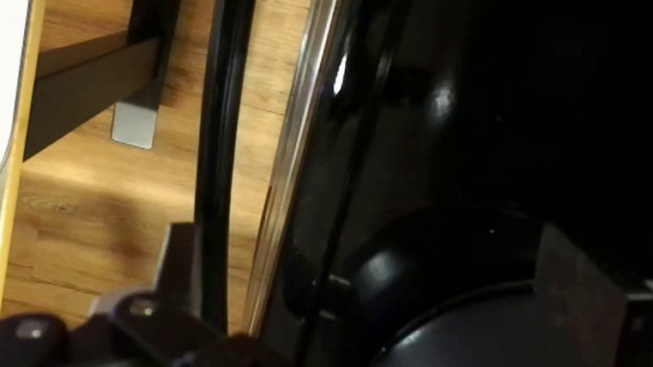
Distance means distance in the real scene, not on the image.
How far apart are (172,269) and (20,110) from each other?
0.320 m

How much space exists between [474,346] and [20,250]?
121.6cm

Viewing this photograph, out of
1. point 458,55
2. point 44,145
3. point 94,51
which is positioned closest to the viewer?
point 458,55

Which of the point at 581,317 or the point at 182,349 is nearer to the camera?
the point at 182,349

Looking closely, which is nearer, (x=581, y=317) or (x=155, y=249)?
(x=581, y=317)

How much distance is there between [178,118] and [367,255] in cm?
93.7

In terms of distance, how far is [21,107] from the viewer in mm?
396

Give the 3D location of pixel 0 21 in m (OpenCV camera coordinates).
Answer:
(-0.200, -0.100, 0.368)

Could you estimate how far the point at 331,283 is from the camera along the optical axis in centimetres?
31.8

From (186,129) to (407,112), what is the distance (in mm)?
952

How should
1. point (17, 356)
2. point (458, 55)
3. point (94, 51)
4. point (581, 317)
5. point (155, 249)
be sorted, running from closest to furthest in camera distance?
point (17, 356) < point (581, 317) < point (458, 55) < point (94, 51) < point (155, 249)

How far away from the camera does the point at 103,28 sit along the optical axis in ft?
3.764

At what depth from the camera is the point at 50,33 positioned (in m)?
1.148

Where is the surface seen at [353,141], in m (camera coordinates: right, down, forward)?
(0.012, -0.019, 0.298)

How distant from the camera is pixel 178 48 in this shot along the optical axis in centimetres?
114.8

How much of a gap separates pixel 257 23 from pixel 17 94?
0.802 metres

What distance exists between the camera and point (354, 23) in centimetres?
28.2

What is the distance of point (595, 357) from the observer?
14.2 cm

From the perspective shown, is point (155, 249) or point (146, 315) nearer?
point (146, 315)

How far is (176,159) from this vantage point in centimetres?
121.2

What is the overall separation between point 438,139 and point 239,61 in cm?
13.0

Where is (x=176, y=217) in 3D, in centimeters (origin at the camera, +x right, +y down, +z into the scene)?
(-30.5, 6.9, 125.0)

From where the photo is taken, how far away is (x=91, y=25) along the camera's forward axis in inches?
45.10
